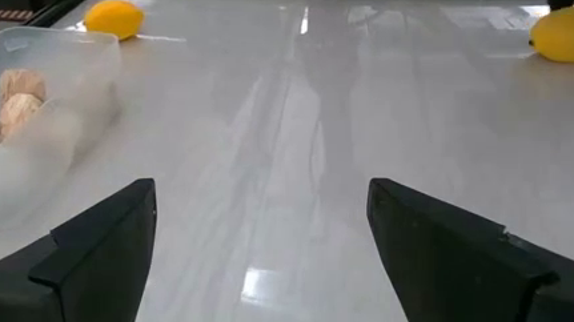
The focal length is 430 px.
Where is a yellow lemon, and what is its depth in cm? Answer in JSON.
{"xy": [564, 32], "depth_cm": 41.2}
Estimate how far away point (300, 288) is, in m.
0.25
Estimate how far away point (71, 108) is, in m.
0.33
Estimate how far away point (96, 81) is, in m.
0.36
